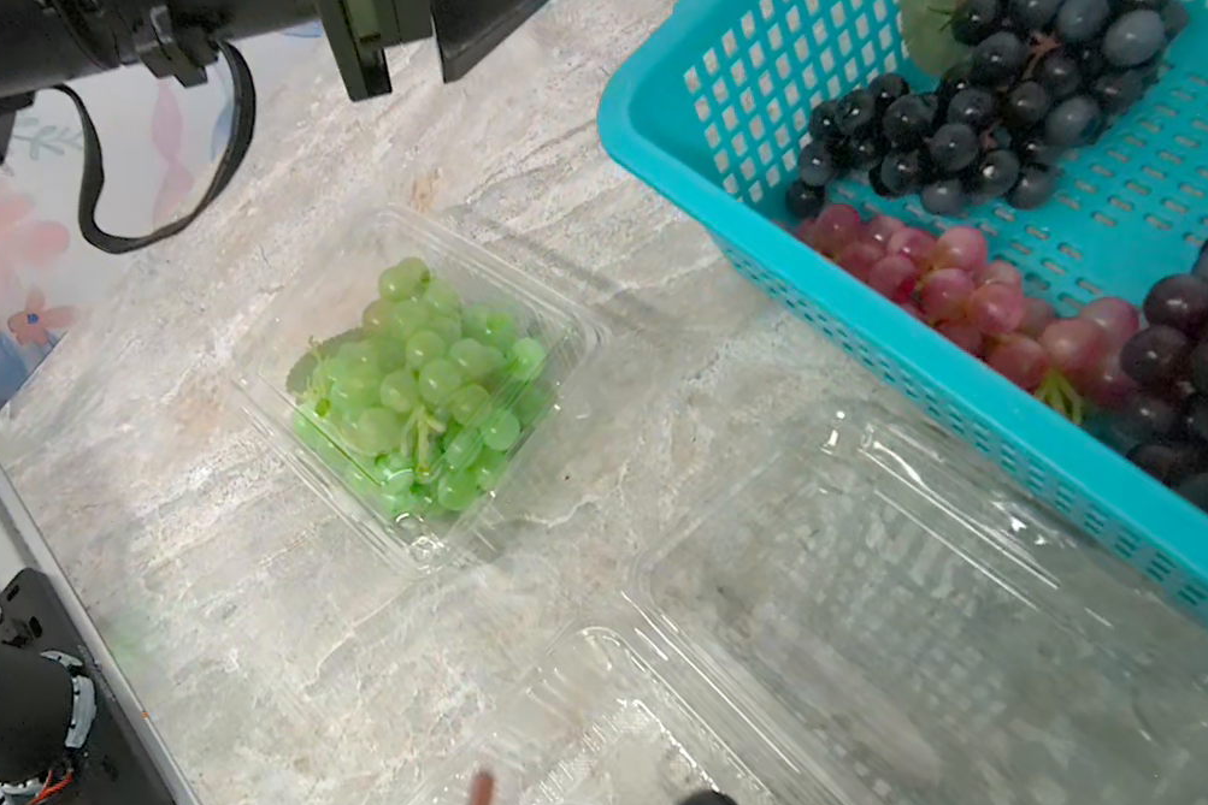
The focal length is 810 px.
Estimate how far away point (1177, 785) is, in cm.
27.7
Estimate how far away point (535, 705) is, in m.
0.372
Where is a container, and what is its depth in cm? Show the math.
Position in the image: (419, 525)
Edges: (334, 506), (484, 250)
Apparent span = √((484 - 334)² + (506 - 250)²) = 297 px
Real span ≈ 17.0 cm
Distance = focal length · real span / apparent span = 810 · 17.0 / 297 = 46.4 cm
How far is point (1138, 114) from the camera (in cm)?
35.9
